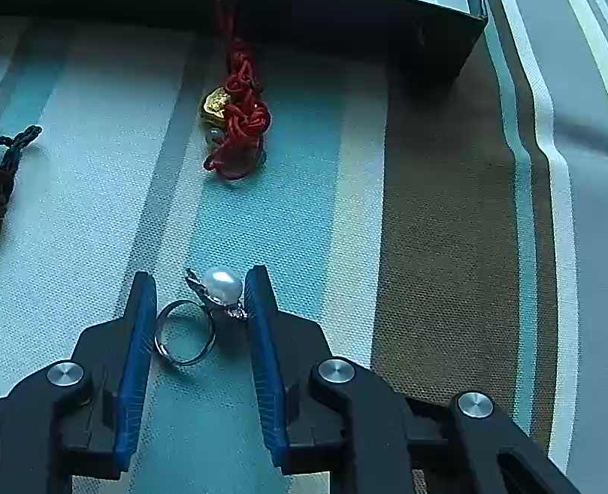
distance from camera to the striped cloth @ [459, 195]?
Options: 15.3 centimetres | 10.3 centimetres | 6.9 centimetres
15.3 centimetres
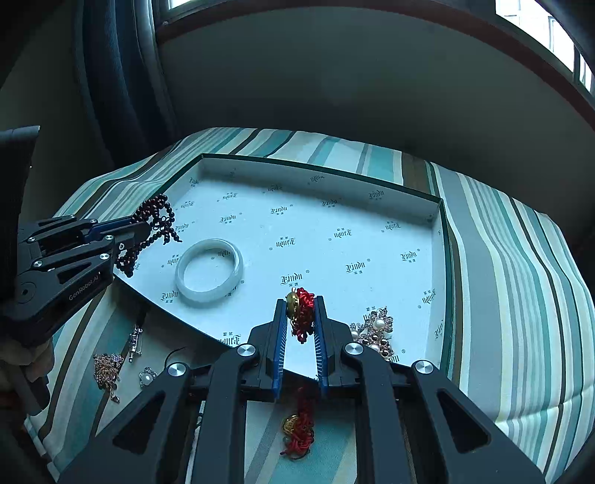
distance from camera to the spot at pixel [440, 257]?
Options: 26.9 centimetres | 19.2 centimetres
19.2 centimetres
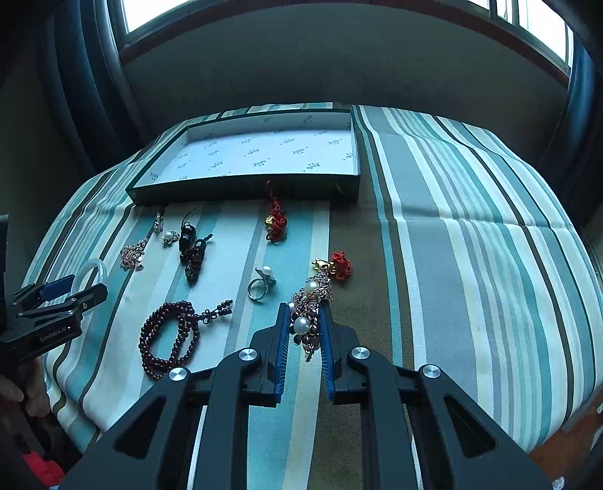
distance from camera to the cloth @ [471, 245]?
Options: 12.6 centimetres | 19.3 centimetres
19.3 centimetres
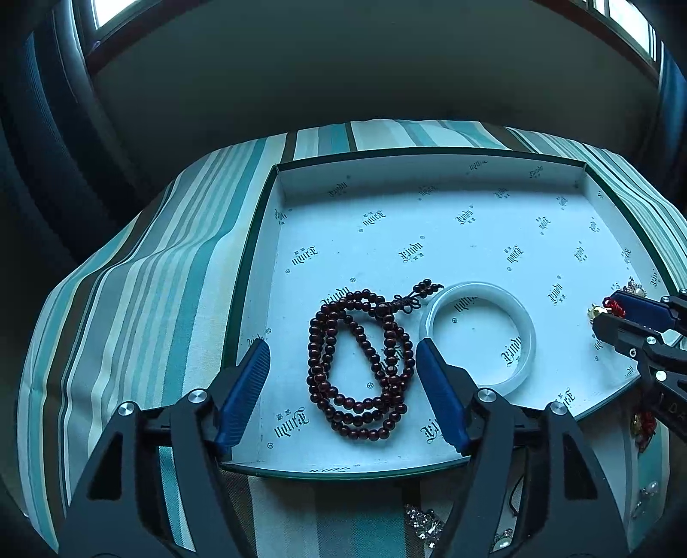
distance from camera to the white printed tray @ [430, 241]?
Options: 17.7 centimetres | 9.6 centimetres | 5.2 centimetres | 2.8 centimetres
17.7 centimetres
